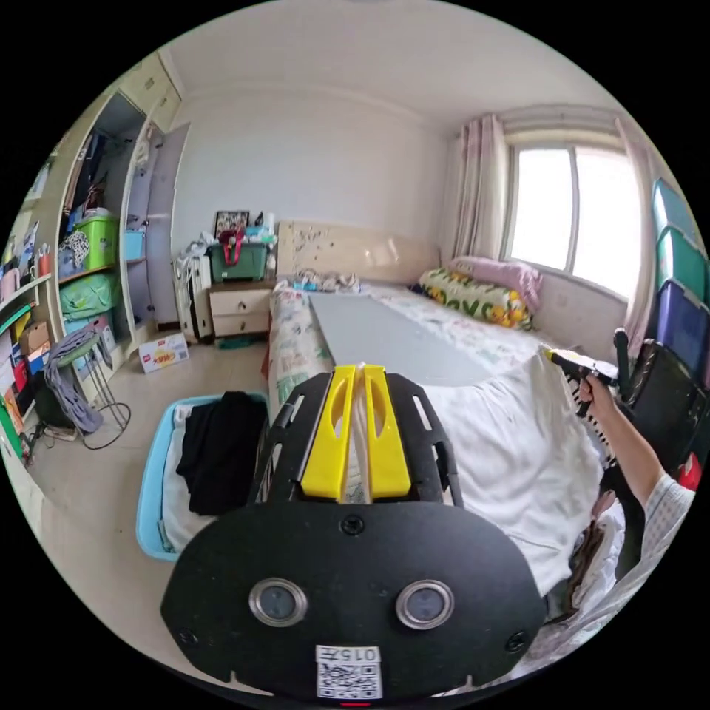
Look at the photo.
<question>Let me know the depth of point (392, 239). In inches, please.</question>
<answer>It's 131 in away.</answer>
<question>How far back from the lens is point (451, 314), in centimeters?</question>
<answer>The depth is 205 cm.</answer>
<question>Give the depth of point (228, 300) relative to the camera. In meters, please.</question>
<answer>About 2.13 m from the camera.</answer>
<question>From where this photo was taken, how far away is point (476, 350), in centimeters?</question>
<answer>Roughly 114 cm from the viewpoint.</answer>
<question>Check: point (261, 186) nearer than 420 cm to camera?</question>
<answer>yes</answer>
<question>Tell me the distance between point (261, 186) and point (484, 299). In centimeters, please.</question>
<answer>Somewhere around 354 cm.</answer>
